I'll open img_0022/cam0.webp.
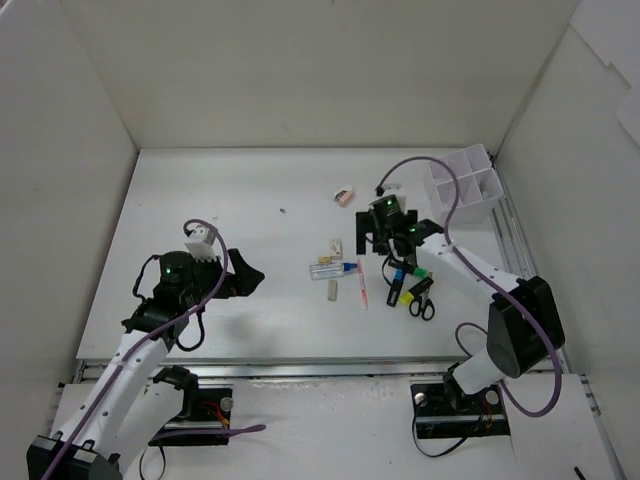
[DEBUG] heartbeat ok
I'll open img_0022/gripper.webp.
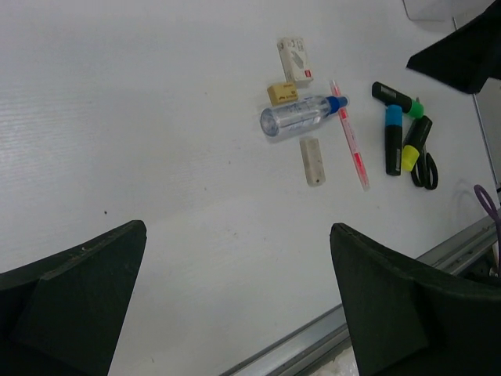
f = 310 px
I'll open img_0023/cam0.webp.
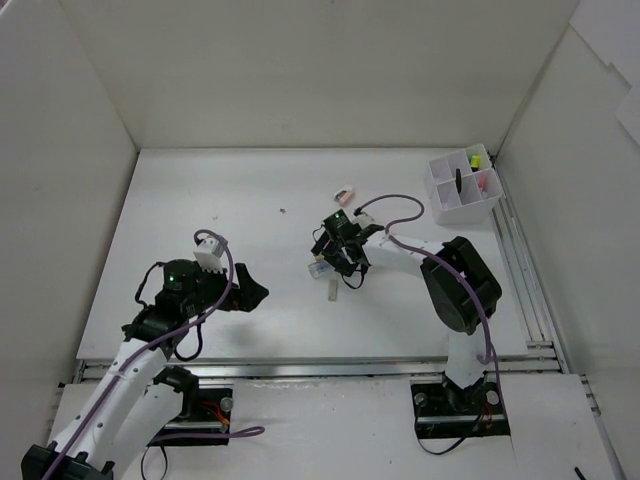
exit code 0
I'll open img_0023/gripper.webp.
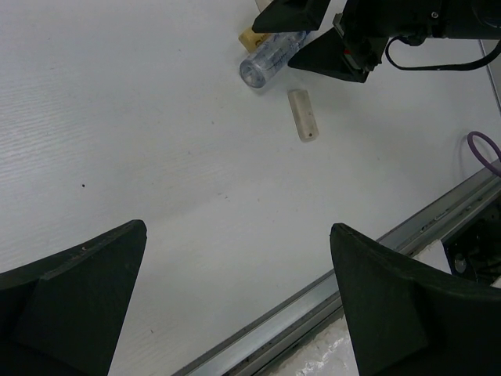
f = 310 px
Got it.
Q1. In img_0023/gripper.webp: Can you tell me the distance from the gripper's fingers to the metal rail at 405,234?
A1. It's 34.9 centimetres.

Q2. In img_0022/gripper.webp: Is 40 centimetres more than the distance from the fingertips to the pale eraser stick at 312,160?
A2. yes

